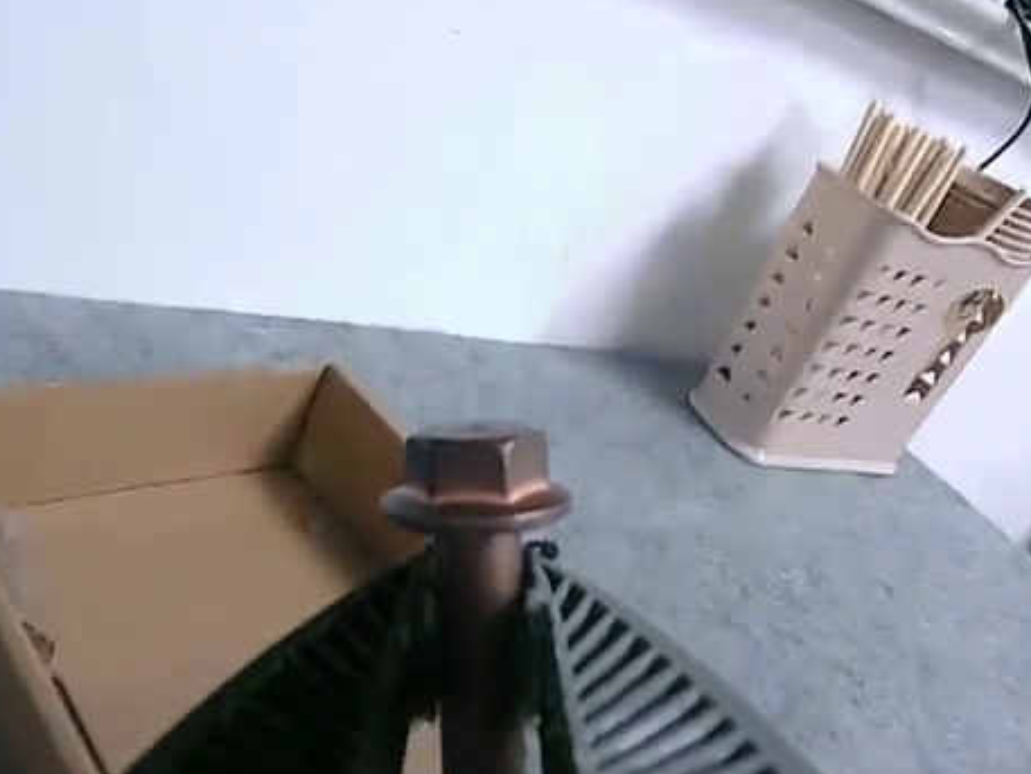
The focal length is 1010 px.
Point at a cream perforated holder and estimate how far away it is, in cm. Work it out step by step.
Position in the image: (874, 344)
Edges: (757, 462), (967, 163)
Span in pixels = sqrt((967 - 757)^2 + (462 - 163)^2) = 365 px
Actual span: about 22.3 cm
Depth = focal length * actual span / span in pixels = 1010 * 22.3 / 365 = 61.7 cm
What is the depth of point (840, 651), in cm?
46.3
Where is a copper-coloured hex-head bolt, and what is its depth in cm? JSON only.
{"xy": [474, 651], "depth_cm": 12.2}
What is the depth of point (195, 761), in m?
0.093
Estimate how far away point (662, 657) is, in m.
0.105
